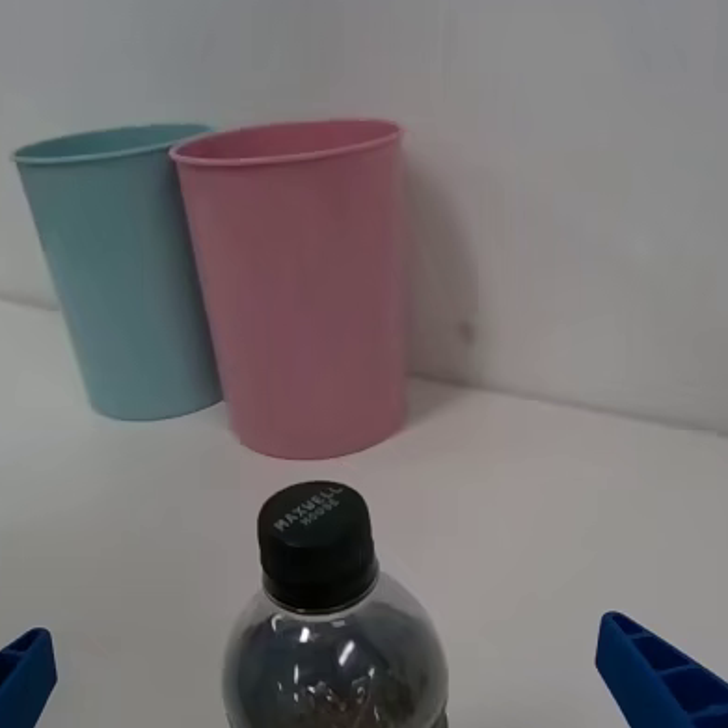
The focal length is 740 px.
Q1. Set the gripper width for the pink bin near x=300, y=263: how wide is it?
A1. 142 mm

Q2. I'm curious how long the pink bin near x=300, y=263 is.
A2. 261 mm

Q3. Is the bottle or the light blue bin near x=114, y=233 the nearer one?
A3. the bottle

